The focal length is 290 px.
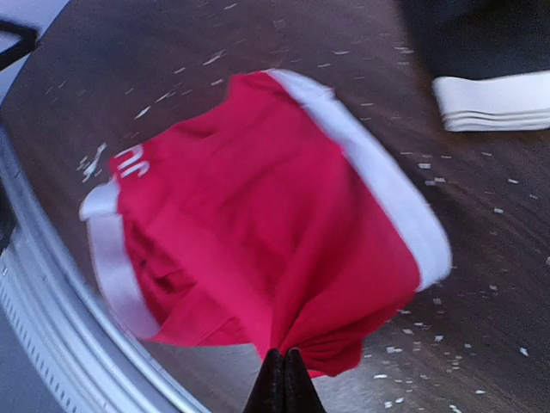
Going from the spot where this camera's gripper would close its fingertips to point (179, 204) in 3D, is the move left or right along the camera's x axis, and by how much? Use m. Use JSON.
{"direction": "left", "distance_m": 0.063}

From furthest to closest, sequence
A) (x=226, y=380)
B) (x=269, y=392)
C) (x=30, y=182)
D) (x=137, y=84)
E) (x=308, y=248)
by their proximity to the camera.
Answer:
1. (x=30, y=182)
2. (x=137, y=84)
3. (x=226, y=380)
4. (x=308, y=248)
5. (x=269, y=392)

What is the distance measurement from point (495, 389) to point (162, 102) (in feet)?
1.151

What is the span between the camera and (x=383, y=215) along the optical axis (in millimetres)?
152

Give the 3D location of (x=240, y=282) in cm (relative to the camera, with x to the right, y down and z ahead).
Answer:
(-2.1, 4.3, 15.6)

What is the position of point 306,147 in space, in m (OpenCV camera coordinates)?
(0.016, -0.032, 0.165)

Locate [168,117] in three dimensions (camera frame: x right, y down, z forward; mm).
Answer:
(-92, -73, 226)

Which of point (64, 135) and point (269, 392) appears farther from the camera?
point (64, 135)

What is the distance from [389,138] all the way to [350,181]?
0.057 meters

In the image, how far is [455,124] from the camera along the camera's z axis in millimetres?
159

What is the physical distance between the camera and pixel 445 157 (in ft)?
0.569

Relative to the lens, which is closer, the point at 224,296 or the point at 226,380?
the point at 224,296

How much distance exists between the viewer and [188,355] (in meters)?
0.193

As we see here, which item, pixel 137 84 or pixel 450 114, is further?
pixel 137 84

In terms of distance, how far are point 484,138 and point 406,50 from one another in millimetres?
89

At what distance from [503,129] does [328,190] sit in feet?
0.461

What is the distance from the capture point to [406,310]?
16.6cm

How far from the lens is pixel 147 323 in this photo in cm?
17.6

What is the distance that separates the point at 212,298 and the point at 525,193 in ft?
0.736

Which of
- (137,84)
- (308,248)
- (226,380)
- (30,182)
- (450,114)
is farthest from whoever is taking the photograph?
(30,182)

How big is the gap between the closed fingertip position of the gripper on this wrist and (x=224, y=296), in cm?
7.4

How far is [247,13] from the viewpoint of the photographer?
226mm

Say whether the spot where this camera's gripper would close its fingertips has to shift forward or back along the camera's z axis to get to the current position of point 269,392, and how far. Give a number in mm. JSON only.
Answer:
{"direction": "back", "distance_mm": 27}

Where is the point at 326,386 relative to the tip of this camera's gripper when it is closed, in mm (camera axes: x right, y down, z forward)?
(30, 68, 77)

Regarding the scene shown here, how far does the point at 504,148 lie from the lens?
0.163 m

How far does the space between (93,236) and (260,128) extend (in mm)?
156

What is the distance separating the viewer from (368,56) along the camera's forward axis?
195mm
